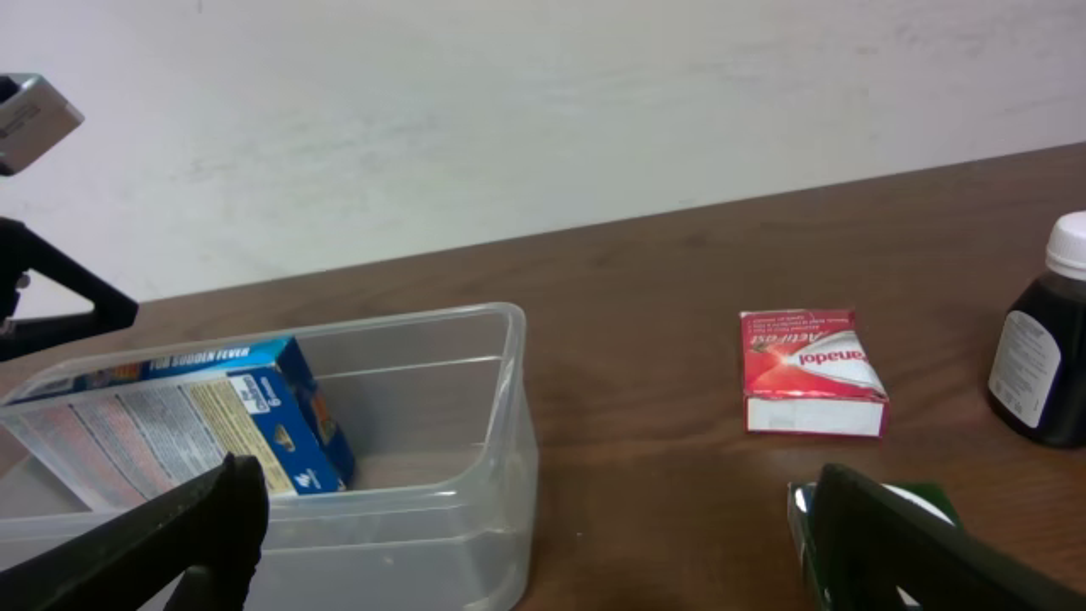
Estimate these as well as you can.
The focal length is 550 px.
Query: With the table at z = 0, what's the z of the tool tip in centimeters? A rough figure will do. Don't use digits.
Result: seventeen centimetres
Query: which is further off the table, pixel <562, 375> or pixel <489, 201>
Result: pixel <489, 201>
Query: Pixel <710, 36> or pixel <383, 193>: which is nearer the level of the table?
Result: pixel <383, 193>
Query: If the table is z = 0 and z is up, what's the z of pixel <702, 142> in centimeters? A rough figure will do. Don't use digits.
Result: seven centimetres
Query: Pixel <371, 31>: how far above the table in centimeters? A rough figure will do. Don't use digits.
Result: twenty-four centimetres
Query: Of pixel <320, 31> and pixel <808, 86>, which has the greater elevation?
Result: pixel <320, 31>
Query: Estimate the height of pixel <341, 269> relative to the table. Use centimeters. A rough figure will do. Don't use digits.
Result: zero centimetres
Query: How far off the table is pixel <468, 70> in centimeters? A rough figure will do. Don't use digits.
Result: eighteen centimetres
